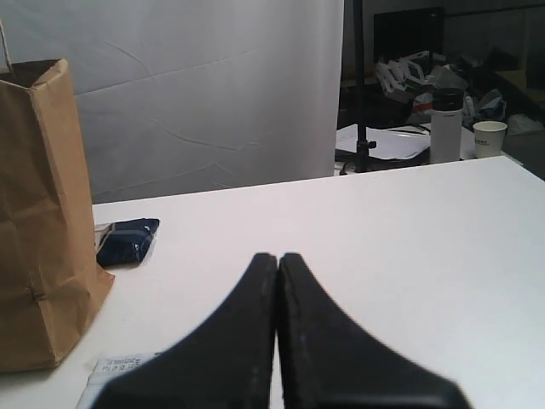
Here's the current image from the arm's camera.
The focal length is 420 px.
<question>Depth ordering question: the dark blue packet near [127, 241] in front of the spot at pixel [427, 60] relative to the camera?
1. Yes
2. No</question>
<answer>1</answer>
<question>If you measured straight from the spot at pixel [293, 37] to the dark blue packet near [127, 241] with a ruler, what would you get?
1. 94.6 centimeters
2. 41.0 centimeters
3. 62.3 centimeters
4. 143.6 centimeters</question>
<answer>3</answer>
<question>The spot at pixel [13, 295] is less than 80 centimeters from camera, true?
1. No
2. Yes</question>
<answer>2</answer>
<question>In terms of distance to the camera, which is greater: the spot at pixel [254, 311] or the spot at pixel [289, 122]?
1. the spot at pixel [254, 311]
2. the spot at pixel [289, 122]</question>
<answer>2</answer>
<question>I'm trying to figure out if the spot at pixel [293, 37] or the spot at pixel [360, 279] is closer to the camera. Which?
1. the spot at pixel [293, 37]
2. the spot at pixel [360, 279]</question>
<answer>2</answer>
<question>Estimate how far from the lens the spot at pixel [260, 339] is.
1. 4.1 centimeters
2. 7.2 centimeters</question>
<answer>2</answer>
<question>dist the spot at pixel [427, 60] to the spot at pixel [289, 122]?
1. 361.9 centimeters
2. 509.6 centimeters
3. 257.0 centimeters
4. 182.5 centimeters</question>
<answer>3</answer>
